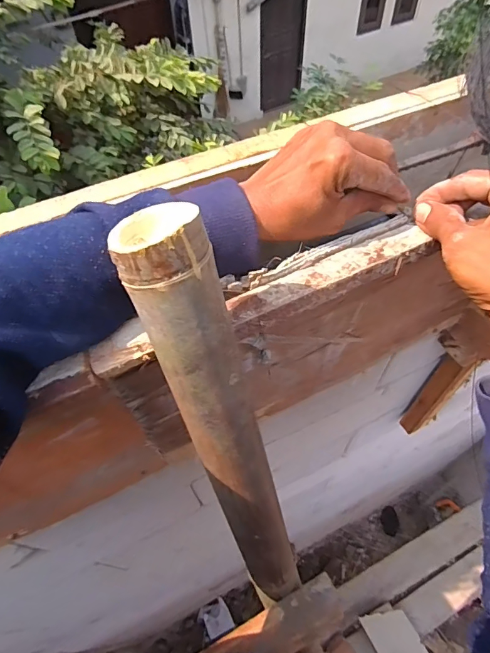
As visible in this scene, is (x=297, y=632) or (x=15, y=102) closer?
(x=297, y=632)

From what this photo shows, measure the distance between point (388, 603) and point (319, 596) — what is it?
167.5cm

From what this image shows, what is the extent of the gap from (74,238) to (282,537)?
0.343m

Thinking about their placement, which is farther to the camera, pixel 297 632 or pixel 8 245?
pixel 297 632

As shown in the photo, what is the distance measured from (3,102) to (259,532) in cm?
261.1

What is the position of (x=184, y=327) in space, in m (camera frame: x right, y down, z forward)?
(-0.035, 0.001, 0.238)

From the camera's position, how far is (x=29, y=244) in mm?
254

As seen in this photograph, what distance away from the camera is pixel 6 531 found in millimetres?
480

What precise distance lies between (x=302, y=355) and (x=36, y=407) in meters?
0.276

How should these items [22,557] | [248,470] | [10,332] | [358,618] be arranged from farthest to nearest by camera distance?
[358,618], [22,557], [248,470], [10,332]

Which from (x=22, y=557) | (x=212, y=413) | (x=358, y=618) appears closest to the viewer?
(x=212, y=413)

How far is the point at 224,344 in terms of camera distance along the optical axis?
260 mm

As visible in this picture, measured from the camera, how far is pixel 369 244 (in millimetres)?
339

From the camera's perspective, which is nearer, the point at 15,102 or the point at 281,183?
the point at 281,183

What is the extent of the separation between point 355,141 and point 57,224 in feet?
0.695

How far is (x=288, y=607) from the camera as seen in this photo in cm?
48.1

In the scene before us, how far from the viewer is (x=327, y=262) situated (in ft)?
1.088

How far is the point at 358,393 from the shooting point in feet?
2.365

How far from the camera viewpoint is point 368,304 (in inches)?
17.51

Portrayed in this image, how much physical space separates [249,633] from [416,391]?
1.934 feet

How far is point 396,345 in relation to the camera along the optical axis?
57.5 cm

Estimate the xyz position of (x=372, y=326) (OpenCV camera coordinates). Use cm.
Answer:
(15.0, 0.0, 48.8)

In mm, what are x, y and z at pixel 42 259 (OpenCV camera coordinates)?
(-123, -40, 251)
